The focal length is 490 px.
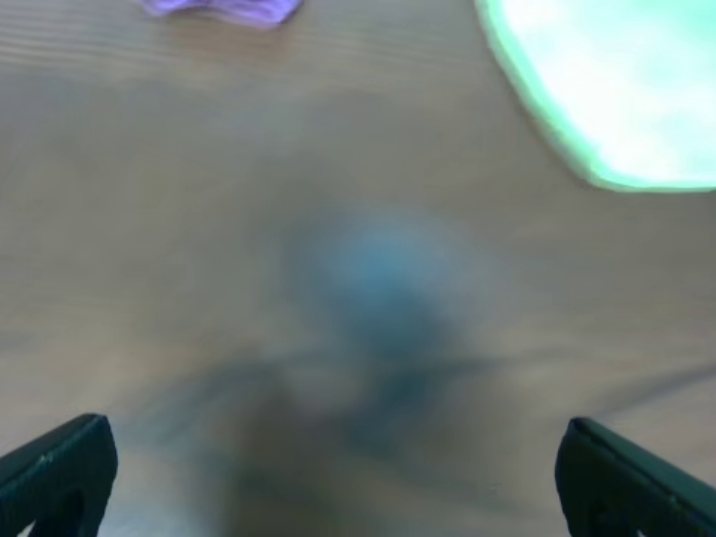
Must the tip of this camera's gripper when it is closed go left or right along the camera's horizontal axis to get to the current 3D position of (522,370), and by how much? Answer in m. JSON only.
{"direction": "right", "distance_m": 0.089}

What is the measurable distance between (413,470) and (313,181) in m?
0.167

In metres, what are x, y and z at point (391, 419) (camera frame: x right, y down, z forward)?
(0.015, 0.070, 0.226)

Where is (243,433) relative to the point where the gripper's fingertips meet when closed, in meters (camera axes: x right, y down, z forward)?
(-0.045, 0.039, 0.118)

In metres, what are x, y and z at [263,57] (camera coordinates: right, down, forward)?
(-0.066, -0.147, 0.335)

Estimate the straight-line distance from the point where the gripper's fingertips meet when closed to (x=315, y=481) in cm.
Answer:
12.7

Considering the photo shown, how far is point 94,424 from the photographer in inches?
3.41

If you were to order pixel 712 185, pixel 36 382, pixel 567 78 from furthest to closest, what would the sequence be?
1. pixel 567 78
2. pixel 712 185
3. pixel 36 382

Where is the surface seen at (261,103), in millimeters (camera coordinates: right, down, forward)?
(-63, -107, 313)

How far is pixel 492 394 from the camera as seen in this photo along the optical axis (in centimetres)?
24.0

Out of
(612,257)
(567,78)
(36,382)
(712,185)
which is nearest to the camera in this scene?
(36,382)

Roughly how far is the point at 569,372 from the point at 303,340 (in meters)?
0.136

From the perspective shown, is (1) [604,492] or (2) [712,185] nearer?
(1) [604,492]

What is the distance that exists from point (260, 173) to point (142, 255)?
0.083 metres

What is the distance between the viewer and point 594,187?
320 millimetres

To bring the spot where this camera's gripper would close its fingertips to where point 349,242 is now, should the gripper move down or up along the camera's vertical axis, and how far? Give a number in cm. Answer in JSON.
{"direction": "up", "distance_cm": 4.8}

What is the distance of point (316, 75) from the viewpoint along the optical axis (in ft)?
1.093

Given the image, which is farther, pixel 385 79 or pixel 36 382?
pixel 385 79

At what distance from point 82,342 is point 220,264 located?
0.245ft

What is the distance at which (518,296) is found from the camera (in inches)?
10.62

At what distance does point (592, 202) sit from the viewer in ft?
1.027

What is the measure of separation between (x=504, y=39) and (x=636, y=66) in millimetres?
106

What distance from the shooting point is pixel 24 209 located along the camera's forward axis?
249mm

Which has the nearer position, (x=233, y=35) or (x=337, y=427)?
(x=337, y=427)

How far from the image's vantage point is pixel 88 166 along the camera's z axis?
0.269 metres

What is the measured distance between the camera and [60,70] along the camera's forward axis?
30.2 centimetres

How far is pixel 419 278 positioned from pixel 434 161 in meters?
0.086
